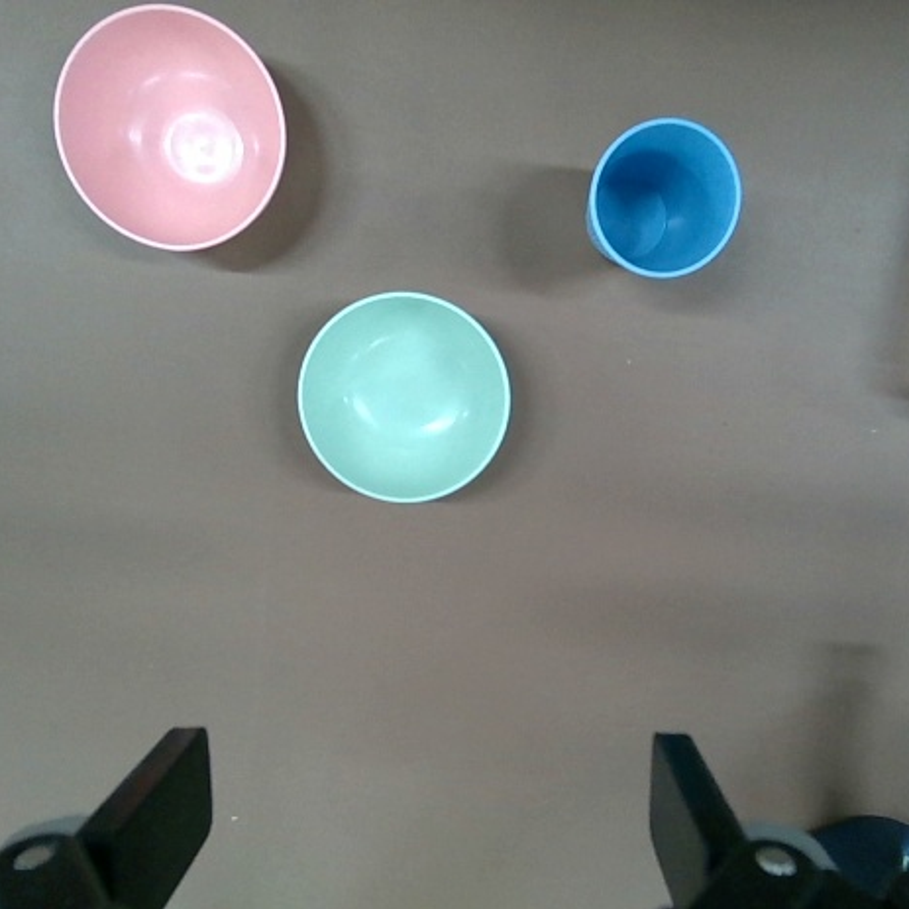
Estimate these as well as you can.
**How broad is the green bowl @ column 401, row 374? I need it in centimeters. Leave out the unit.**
13.5

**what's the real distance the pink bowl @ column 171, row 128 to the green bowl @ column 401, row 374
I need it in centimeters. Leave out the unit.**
21.4

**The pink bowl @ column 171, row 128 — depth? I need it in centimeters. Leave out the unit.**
48.4

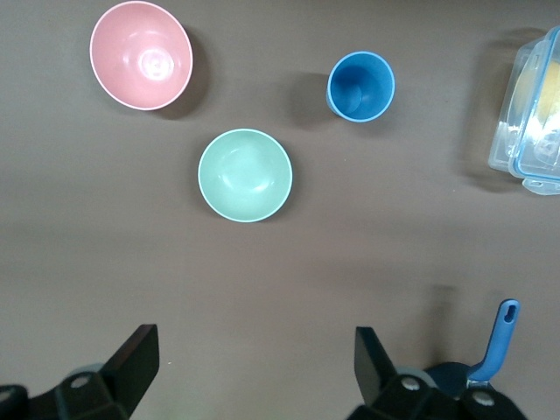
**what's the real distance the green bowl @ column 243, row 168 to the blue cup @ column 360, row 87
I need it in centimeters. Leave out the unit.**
21.7

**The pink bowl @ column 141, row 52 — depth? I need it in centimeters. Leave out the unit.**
48.3

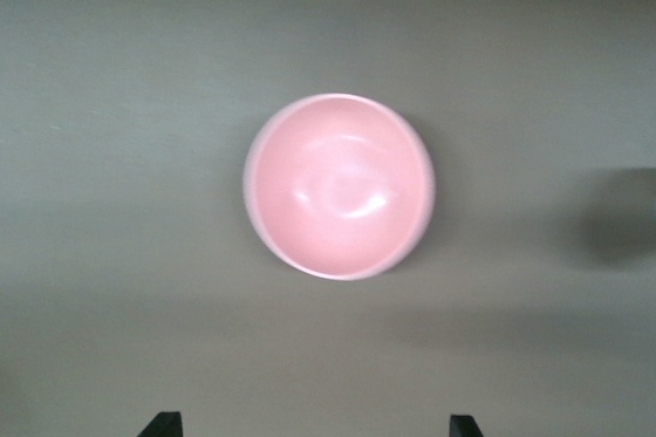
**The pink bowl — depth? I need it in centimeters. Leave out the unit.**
37.5

